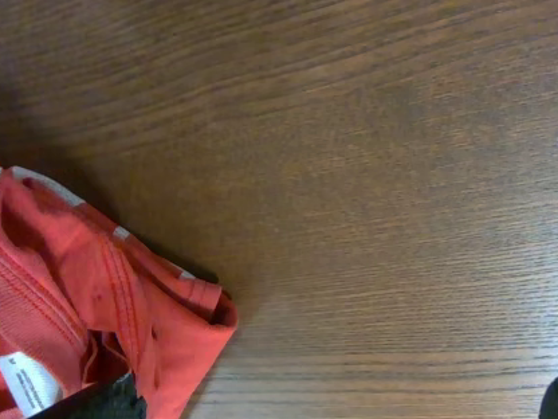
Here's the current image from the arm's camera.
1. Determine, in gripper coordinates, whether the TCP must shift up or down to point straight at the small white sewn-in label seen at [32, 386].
down
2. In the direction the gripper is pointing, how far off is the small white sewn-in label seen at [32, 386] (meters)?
around 0.072 meters
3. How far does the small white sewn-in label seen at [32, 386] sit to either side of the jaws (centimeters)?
left by 13.5 centimeters
